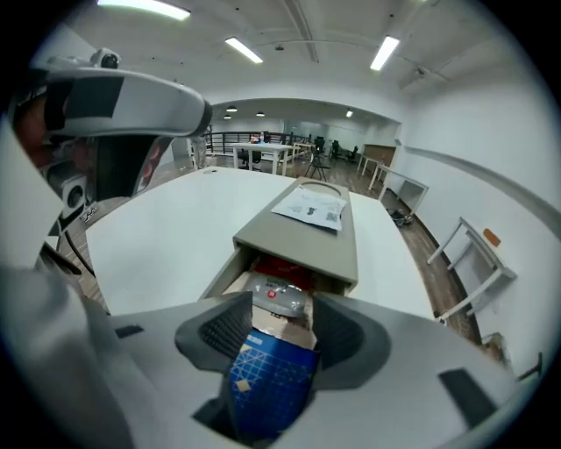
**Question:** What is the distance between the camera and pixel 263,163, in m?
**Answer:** Around 3.944m.

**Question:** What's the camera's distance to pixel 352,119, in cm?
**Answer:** Around 447.5cm.

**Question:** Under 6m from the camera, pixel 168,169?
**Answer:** Yes.

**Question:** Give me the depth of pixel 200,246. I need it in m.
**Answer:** Around 0.193m.

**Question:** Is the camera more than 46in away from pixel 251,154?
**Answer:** Yes.

